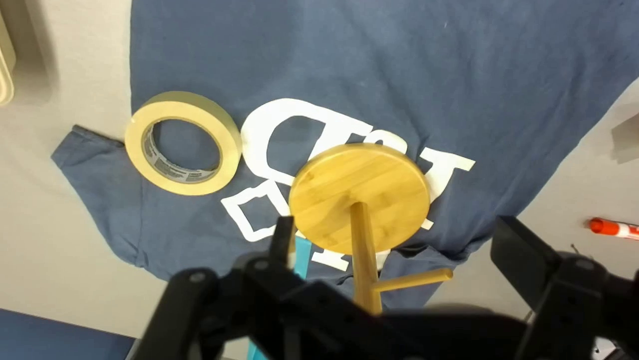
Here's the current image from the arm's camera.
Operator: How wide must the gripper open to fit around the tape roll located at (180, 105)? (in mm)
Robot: 110mm
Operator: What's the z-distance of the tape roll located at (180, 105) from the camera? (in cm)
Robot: 34.3cm
